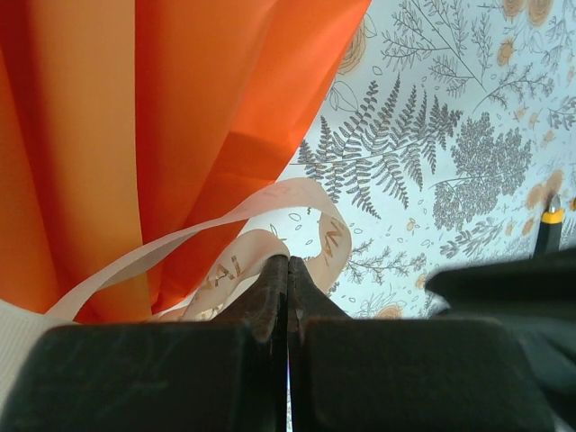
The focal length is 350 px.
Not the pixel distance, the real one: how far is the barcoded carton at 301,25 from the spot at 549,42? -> not in the image
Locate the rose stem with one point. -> not in the image
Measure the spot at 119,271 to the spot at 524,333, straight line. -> 5.6 in
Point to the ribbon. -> 162,247
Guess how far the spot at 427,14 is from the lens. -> 9.1 in
